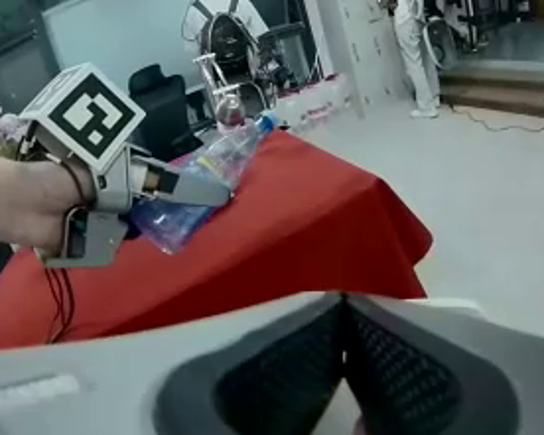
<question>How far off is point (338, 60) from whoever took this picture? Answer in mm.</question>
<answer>Depth: 2755 millimeters.</answer>
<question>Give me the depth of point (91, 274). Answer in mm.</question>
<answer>I'd say 502 millimeters.</answer>
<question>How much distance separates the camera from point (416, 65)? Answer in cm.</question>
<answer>It's about 207.0 centimeters away.</answer>
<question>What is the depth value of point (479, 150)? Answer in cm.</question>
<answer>Around 163.2 centimeters.</answer>
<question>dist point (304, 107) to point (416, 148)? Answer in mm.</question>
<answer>1289 millimeters</answer>
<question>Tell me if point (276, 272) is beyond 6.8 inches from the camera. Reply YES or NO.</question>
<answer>YES</answer>
